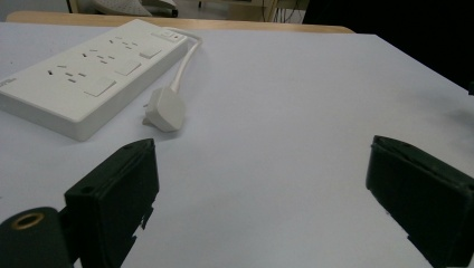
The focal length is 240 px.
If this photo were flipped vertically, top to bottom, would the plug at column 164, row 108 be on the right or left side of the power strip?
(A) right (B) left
A
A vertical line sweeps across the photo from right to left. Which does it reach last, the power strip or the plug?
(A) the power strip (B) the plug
A
